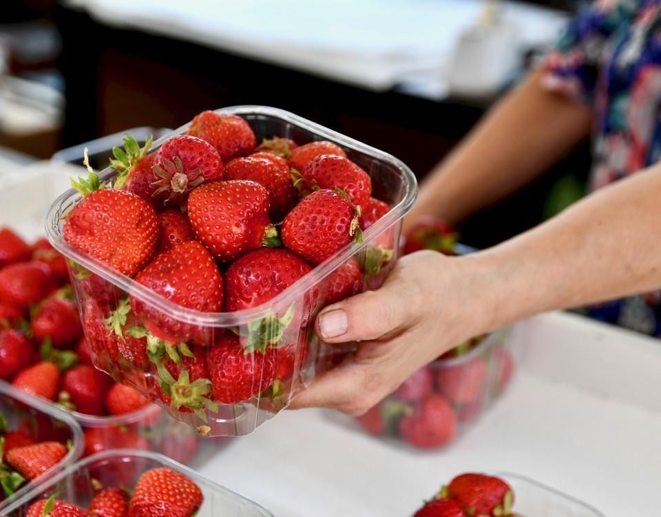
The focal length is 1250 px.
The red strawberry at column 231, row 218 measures 34 mm across.
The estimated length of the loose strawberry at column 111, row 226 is 46 mm.
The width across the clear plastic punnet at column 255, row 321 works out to 124 mm.
